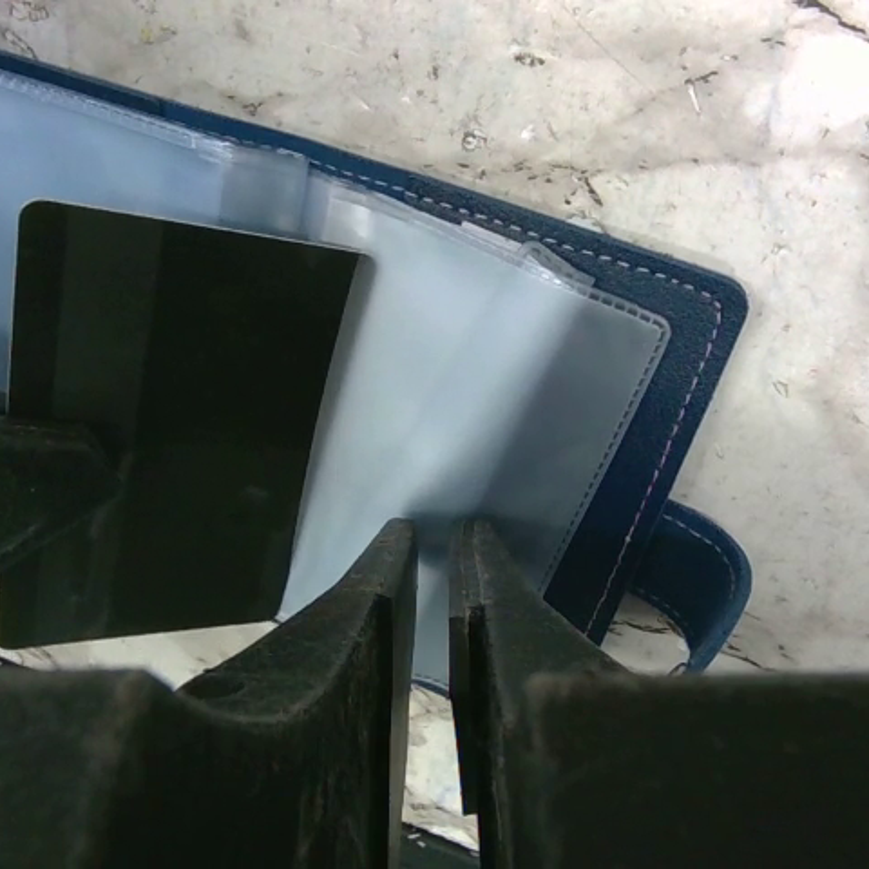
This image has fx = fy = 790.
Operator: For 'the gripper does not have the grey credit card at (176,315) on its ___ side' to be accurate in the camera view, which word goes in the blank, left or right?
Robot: right
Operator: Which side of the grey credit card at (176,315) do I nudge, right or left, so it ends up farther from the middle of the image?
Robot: right
